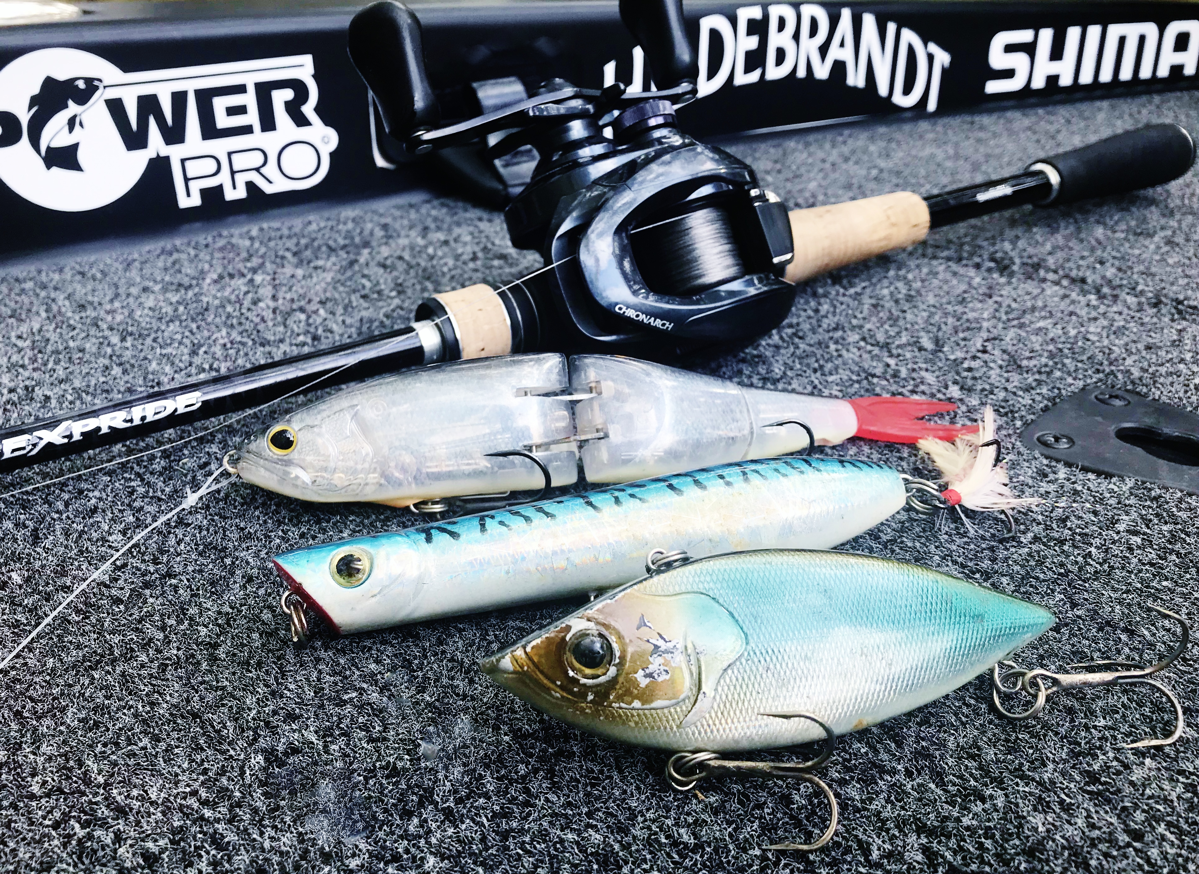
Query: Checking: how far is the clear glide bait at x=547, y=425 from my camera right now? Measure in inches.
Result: The depth is 14.0 inches.
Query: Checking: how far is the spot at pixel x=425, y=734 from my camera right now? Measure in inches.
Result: The depth is 12.1 inches.
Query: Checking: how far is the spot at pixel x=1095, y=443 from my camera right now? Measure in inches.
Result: The depth is 15.2 inches.
